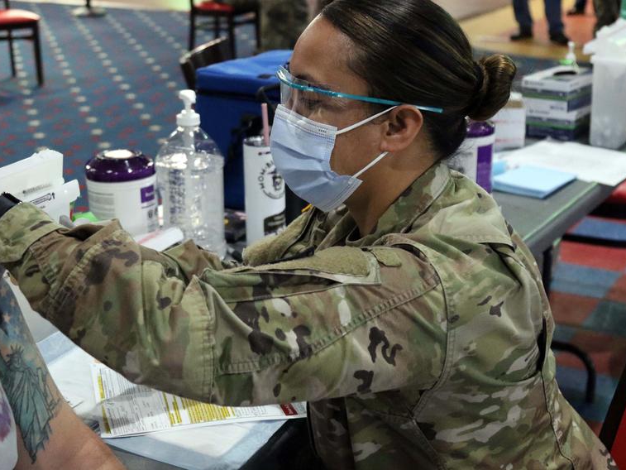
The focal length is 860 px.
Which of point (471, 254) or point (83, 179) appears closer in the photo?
point (471, 254)

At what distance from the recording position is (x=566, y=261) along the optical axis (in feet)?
12.8

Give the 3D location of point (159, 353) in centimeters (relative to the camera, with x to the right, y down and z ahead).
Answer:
(-17, 13, 96)

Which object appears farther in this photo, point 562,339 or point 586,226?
point 586,226

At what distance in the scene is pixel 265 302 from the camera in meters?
1.03

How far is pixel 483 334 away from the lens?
1.12 metres

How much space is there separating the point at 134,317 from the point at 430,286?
370mm

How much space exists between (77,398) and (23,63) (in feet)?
19.7

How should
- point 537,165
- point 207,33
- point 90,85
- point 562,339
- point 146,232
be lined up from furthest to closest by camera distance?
point 207,33, point 90,85, point 562,339, point 537,165, point 146,232

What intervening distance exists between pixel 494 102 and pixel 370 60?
0.76 ft

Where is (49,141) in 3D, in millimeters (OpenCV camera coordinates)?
(-1523, -537, 4947)

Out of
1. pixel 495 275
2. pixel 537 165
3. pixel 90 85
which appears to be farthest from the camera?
pixel 90 85

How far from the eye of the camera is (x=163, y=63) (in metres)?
6.84

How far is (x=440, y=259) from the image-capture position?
1.12 meters

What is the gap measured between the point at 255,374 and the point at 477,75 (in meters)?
0.58

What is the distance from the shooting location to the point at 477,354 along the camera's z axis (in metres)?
1.13

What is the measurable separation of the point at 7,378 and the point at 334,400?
467 mm

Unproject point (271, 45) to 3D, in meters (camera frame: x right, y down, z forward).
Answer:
(-0.26, -1.20, 5.47)

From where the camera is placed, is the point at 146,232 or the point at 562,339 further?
the point at 562,339

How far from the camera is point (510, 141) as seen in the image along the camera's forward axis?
2739 mm

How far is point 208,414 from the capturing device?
1375mm

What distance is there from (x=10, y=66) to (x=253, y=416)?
6030 mm

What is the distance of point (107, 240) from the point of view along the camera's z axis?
1.02 meters
